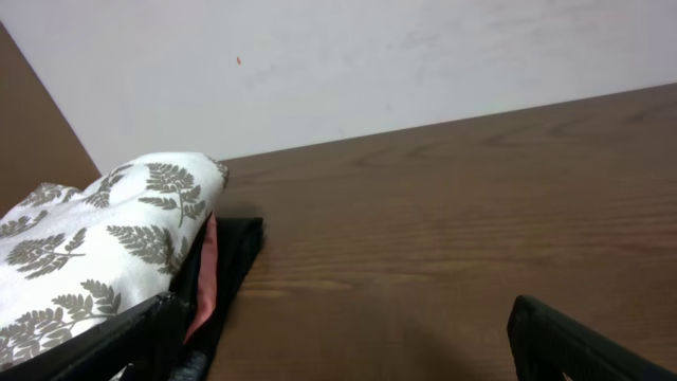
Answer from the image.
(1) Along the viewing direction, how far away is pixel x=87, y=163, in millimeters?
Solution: Roughly 640 millimeters
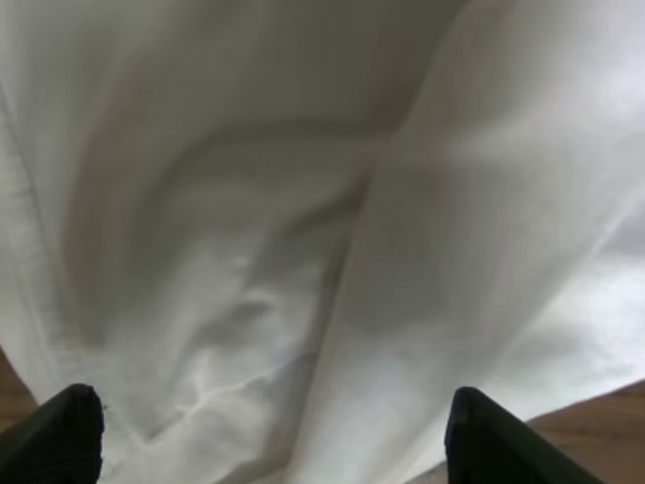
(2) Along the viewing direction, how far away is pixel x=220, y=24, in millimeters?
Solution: Roughly 117 millimeters
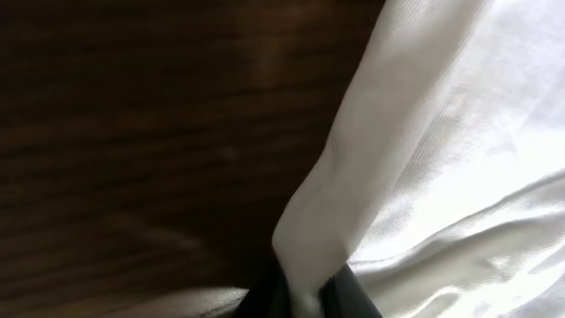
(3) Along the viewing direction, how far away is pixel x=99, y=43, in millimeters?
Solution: Roughly 66 millimeters
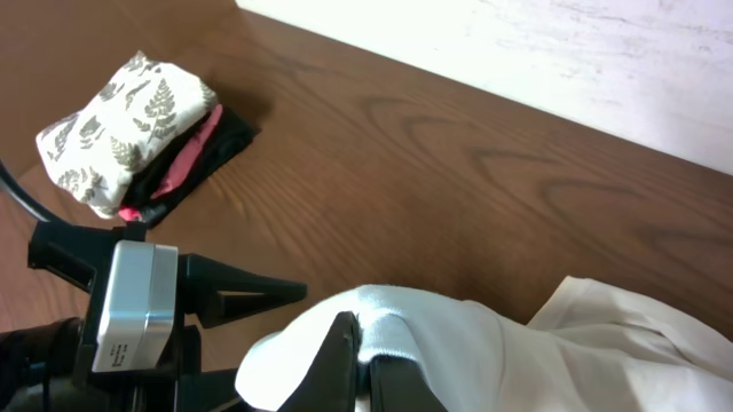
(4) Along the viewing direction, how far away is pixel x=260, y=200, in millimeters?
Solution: Roughly 525 millimeters
